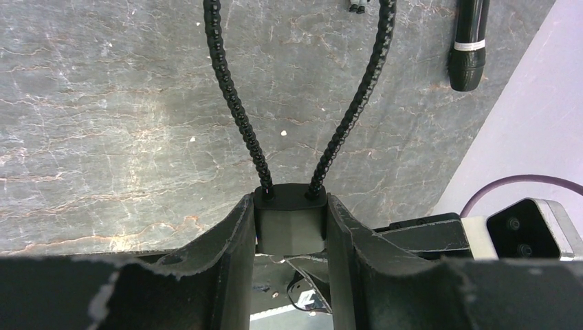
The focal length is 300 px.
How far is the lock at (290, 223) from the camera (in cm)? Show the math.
Physical size ≈ 3.4 cm
Edges: (290, 183), (290, 256)
Size in the image = 256 − 183 = 73 px
Distance = focal length × physical size / size in the image = 300 × 3.4 / 73 = 14.0 cm
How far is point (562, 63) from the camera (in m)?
0.546
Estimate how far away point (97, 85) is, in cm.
21.1
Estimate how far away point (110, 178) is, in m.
0.245
